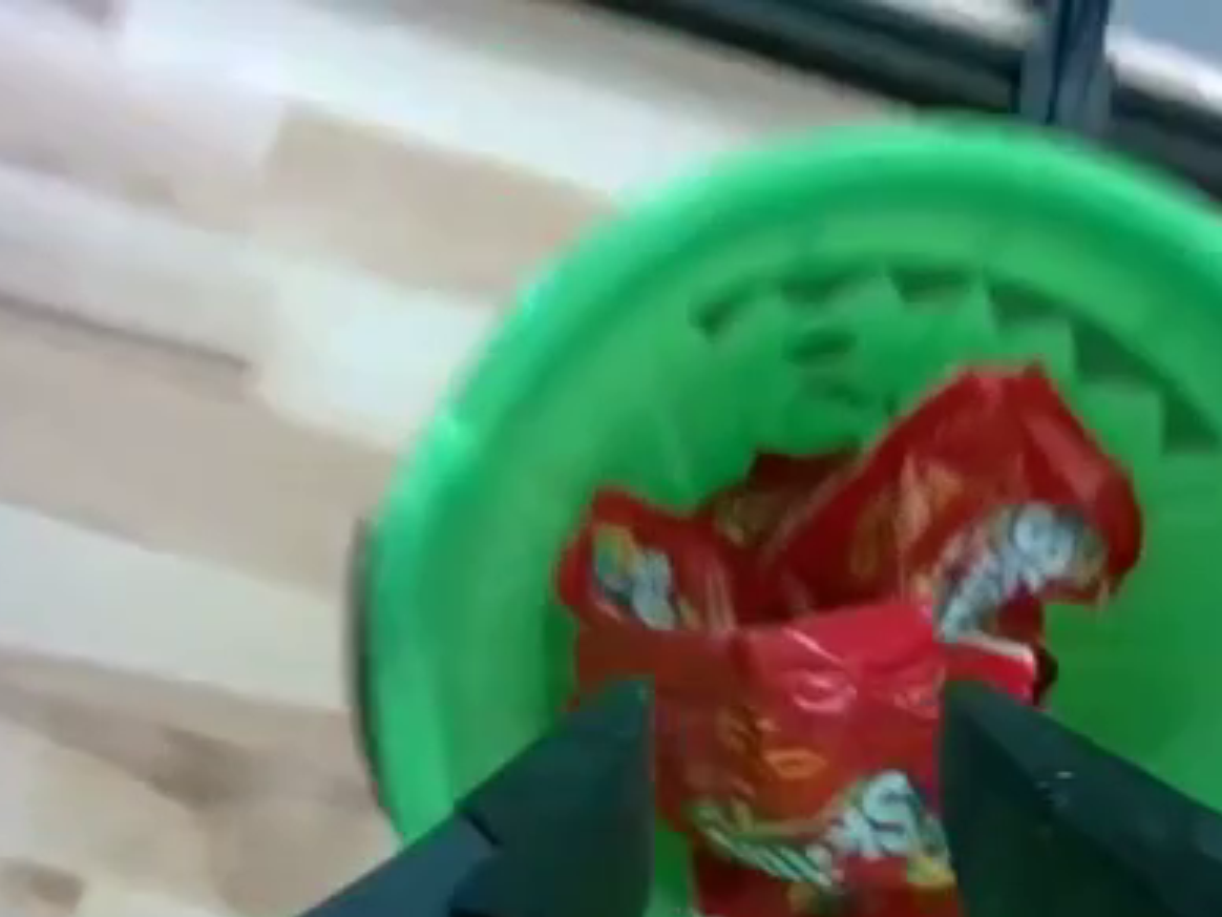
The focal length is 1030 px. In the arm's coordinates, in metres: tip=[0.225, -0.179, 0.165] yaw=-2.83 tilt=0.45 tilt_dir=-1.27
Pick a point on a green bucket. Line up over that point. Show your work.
Green bucket: pixel (880, 253)
Spot straight below the gripper: (784, 707)
Offset right in the image ≈ 0.018 m
Offset up in the image ≈ 0.079 m
Image right, in the arm's axes = (cos(yaw), sin(yaw)) = (cos(-2.83), sin(-2.83)) = (-0.952, -0.307)
Image up, in the arm's axes = (-sin(yaw), cos(yaw)) = (0.307, -0.952)
Move = offset right × image right + offset up × image up = 0.018 × (-0.952, -0.307) + 0.079 × (0.307, -0.952) = (0.007, -0.081) m
New position = tip + move = (0.225, -0.179) + (0.007, -0.081) = (0.232, -0.260) m
Length of the move = √(0.007² + (-0.081)²) = 0.081 m
Lined up already (within 0.02 m)? 0.081 ≥ 0.02, so no
